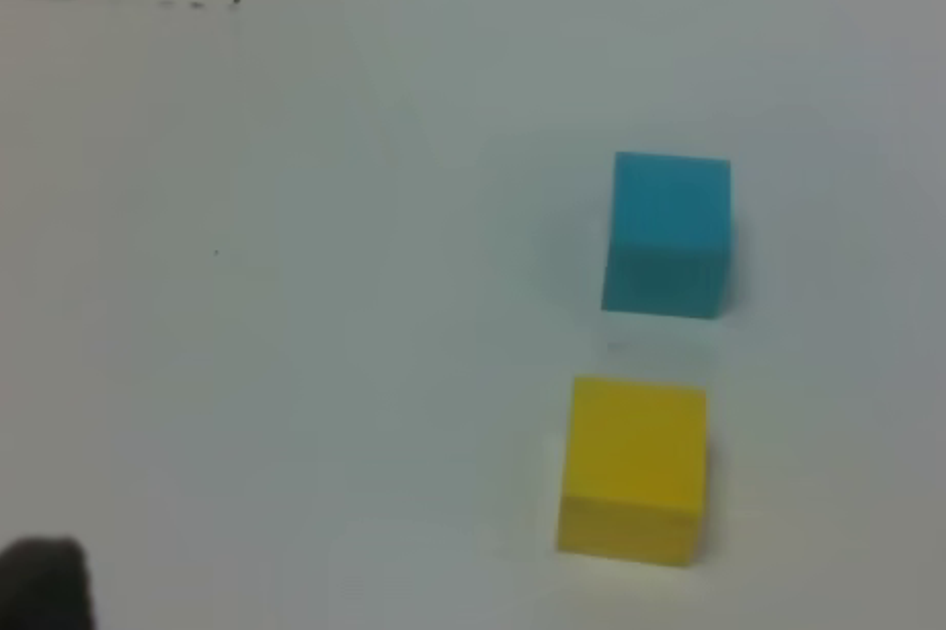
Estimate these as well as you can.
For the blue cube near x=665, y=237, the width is 0.039 m.
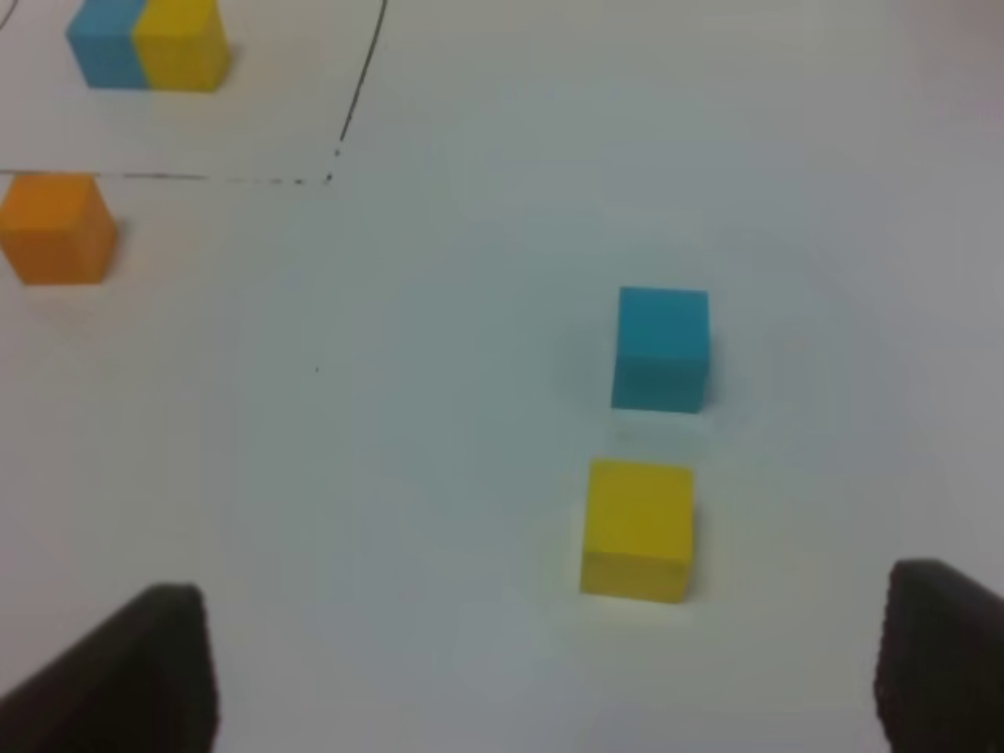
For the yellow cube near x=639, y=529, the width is 0.040 m.
